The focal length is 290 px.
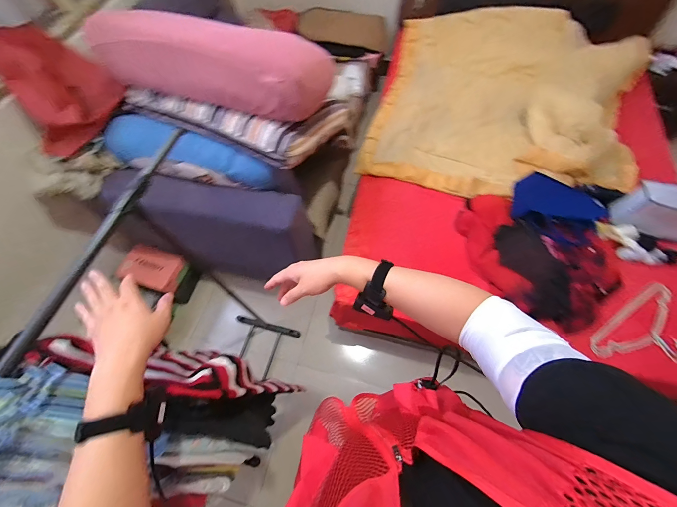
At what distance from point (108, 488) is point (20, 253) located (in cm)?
126.9

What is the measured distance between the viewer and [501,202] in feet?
4.116

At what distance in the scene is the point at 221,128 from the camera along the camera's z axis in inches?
36.94

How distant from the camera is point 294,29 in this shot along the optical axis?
2.069 m

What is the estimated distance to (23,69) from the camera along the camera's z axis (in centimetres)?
91.4

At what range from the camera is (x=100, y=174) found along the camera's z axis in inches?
43.64

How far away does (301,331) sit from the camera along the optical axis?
5.100 feet

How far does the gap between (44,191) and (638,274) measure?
2.513 metres

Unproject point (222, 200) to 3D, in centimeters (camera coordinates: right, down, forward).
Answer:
(-46.8, -21.7, 115.7)

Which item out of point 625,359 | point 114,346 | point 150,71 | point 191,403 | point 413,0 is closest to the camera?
point 114,346

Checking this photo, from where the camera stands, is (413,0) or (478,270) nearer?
(478,270)

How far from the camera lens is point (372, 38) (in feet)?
6.745

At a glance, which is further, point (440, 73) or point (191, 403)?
point (440, 73)

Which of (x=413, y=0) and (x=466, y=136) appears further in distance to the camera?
(x=413, y=0)

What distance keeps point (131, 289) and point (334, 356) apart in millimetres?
1250

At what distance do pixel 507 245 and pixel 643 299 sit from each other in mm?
618

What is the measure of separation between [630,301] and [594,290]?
206mm

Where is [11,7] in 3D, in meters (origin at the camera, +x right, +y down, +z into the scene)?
(-1.150, -0.866, 1.006)

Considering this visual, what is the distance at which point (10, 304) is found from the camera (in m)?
1.056

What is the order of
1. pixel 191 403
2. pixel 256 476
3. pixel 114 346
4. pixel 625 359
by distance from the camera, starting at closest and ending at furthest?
pixel 114 346 < pixel 191 403 < pixel 625 359 < pixel 256 476

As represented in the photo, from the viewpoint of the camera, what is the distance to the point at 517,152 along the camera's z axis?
60.69 inches

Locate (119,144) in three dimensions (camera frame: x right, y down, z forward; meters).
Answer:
(-0.837, -0.415, 1.091)

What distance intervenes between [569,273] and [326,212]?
45.86 inches
